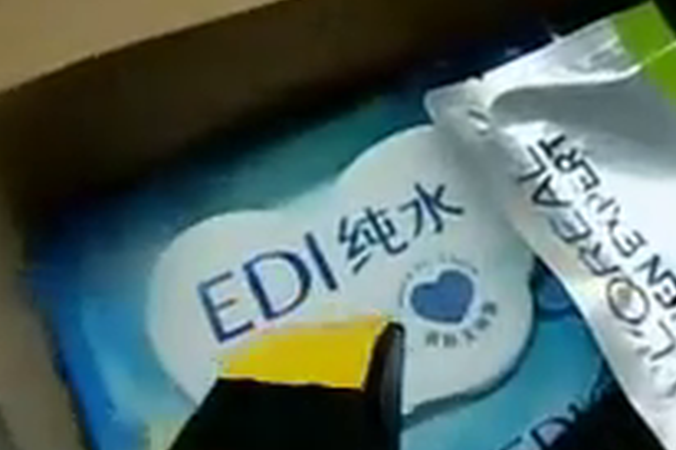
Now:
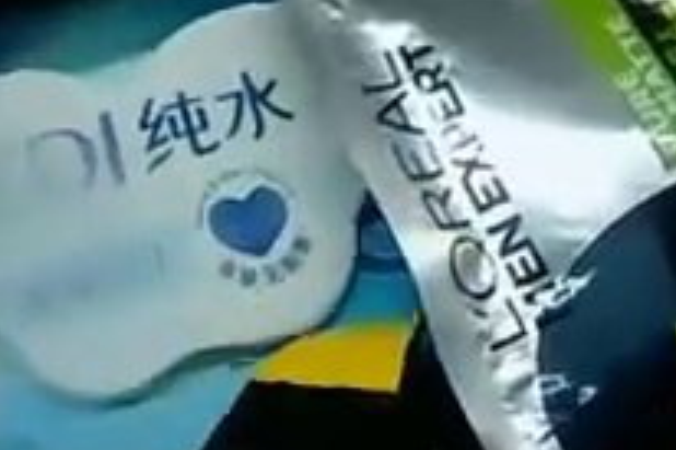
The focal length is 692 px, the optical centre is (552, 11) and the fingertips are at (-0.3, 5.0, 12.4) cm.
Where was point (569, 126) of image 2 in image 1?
out of view
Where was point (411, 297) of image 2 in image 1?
[584, 333]
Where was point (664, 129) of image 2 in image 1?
out of view
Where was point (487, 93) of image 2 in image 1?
[615, 164]
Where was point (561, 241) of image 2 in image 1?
out of view
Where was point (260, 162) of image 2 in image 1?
[444, 251]
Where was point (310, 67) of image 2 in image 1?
[470, 170]
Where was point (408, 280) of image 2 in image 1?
[580, 321]
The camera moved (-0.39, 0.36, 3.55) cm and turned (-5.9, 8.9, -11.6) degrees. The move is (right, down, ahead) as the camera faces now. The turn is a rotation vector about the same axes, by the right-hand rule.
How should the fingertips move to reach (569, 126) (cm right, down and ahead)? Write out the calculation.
Same point in image 1: out of view, so can't triangulate
Depth by eye ≈ 14.6 cm
Right of the camera = (x − centre x) × depth ÷ focal length = (569 − 552) × 14.6 ÷ 692 = 0.4 cm
Down from the camera = (y − centre y) × depth ÷ focal length = (126 − 11) × 14.6 ÷ 692 = 2.4 cm
Offset = (right, down, depth) − fingertips = (0.4, 2.4, 14.6) − (-0.3, 5.0, 12.4) = (0.7, -2.6, 2.2) cm
Between the fingers? no
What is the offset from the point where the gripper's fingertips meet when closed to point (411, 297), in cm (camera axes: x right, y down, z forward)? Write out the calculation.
Same point in image 1: (584, 333)
Lens distortion: too large to triangulate
Depth by eye ≈ 13.1 cm
Right of the camera ≈ -2.9 cm
Down from the camera ≈ 5.8 cm
Offset = (right, down, depth) − fingertips = (-2.9, 5.8, 13.1) − (-0.3, 5.0, 12.4) = (-2.6, 0.8, 0.7) cm
Between the fingers? maybe
